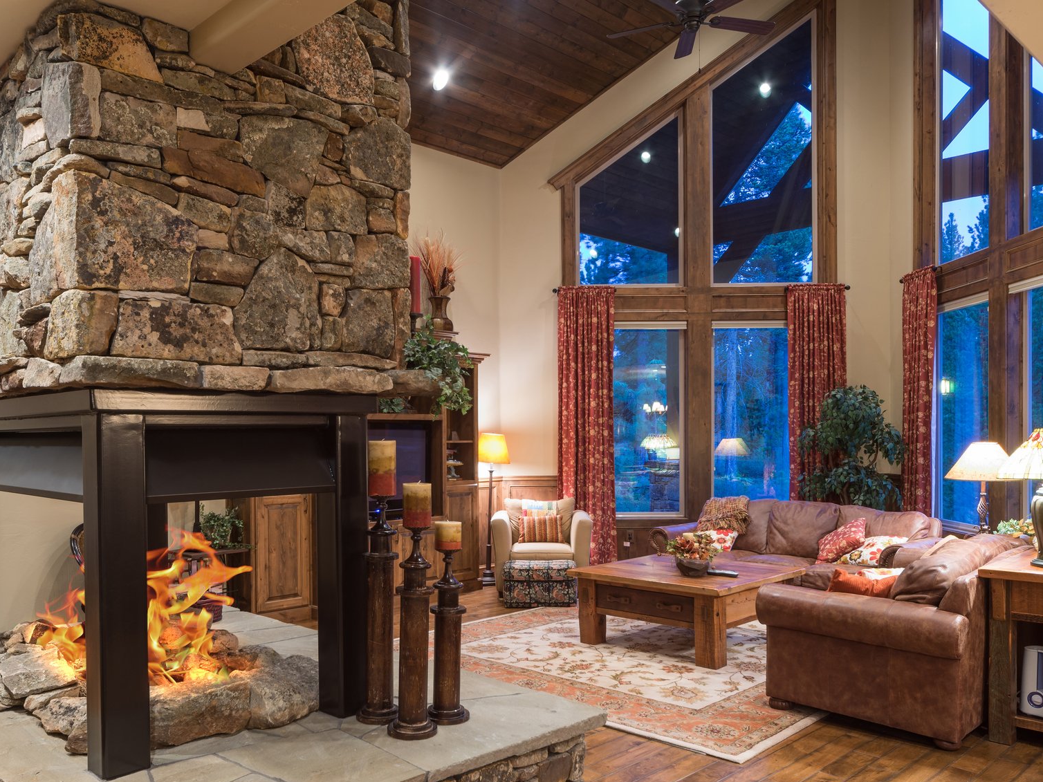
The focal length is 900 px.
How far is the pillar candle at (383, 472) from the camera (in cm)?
309.5
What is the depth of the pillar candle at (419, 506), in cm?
294.3
